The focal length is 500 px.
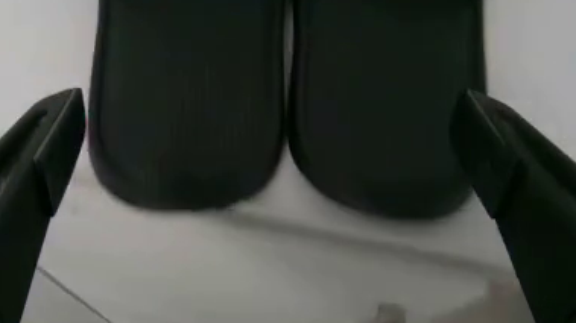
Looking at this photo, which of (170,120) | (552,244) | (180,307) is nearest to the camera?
(552,244)

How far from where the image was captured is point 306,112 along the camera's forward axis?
0.604 ft

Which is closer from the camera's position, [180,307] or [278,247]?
[278,247]

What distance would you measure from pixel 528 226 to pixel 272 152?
0.09 meters

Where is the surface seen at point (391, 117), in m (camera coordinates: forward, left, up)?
(0.187, -0.037, 0.017)

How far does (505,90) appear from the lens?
0.22m

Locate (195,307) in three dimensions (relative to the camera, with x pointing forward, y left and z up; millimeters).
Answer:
(391, 74, -114)

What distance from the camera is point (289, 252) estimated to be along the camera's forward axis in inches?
8.50

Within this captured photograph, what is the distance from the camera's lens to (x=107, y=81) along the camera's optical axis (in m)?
0.18

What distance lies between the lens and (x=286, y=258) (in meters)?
0.23

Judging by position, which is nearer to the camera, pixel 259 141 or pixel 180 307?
pixel 259 141

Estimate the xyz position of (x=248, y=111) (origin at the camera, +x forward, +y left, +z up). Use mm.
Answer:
(182, 15, 19)

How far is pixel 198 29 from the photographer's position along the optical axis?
19.6cm

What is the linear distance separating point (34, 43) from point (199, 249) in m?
0.12

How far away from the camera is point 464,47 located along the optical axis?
0.675 ft

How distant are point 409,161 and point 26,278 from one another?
13.1 centimetres

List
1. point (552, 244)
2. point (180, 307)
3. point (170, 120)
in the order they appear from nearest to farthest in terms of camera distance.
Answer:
point (552, 244), point (170, 120), point (180, 307)

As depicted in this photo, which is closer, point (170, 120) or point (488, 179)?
point (488, 179)

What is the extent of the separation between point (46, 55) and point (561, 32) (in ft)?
0.78

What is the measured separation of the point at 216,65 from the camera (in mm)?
189

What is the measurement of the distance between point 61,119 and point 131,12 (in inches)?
4.16

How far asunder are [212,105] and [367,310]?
0.15 meters

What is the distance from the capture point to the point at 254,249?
0.22 metres
